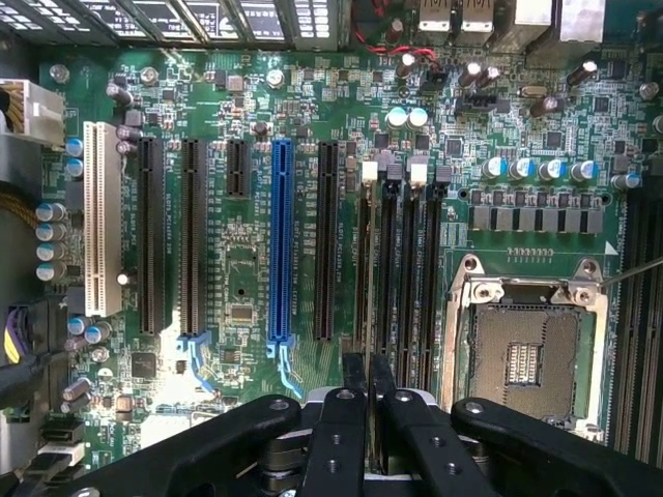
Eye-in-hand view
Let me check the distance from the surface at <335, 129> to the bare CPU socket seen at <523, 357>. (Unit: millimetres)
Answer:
About 138 mm
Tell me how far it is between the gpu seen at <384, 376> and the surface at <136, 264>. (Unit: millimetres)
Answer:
Not in this picture
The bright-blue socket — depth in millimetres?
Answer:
About 182 mm
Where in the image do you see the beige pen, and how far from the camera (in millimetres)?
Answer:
Not visible
